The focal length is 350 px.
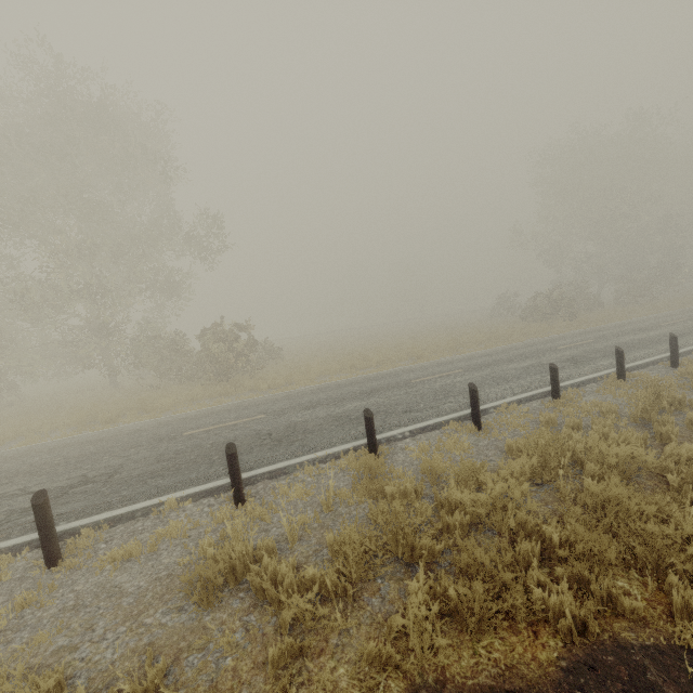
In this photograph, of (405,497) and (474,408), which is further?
(474,408)

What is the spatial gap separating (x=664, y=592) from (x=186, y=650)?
4.69 metres

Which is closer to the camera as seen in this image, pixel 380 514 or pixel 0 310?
pixel 380 514

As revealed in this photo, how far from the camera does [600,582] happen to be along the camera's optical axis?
11.1 ft

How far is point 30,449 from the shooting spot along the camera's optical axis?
10.3 meters

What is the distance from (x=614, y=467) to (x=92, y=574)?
7.41 metres

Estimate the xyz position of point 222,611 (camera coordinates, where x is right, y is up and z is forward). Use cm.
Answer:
(-132, -283, 370)

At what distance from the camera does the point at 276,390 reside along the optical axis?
1540cm

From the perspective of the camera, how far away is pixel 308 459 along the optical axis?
7020 millimetres

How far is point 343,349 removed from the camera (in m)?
26.7

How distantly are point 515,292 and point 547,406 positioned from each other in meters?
32.2

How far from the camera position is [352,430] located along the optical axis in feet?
27.0

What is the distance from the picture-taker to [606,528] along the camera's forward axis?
4.19 meters

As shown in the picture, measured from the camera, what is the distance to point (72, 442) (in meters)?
10.5

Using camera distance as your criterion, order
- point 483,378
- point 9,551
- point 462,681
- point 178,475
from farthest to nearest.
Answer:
point 483,378 → point 178,475 → point 9,551 → point 462,681

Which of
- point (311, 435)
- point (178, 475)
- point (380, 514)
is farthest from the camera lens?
point (311, 435)

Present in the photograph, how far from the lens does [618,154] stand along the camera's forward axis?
103 ft

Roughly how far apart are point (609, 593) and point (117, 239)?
23.4m

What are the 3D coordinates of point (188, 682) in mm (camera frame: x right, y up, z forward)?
(-1383, -2951, 3041)

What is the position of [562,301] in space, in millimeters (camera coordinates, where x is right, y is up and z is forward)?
(16492, 3431, 26453)

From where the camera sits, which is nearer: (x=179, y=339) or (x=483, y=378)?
(x=483, y=378)

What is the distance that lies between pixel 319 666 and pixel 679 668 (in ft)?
9.63
